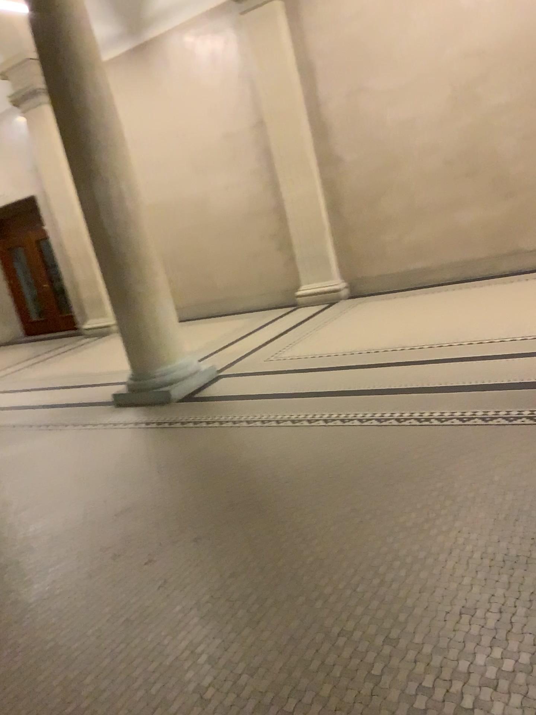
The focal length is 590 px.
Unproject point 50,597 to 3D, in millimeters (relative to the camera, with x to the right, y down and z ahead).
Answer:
(-938, 1075, 2580)

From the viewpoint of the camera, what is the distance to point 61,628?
7.70 feet

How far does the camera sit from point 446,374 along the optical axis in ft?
13.8

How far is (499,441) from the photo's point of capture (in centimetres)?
303

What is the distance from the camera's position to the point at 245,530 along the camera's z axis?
2.76m

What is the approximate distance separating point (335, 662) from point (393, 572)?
0.47 metres

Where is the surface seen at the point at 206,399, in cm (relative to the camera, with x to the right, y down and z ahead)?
(-50, 41, 493)

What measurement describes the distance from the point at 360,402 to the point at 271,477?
111cm

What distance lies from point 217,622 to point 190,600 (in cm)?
21

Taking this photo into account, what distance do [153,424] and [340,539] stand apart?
245 centimetres

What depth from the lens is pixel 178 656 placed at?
2035 mm

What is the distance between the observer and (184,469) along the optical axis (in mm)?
3639

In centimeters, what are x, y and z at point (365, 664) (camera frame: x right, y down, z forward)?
(30, 96, 181)

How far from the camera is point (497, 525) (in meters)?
2.35

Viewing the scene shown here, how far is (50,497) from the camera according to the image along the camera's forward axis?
371 cm

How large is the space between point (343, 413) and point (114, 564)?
182 cm

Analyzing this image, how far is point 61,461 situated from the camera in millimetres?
4328

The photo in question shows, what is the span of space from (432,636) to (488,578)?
1.10 feet
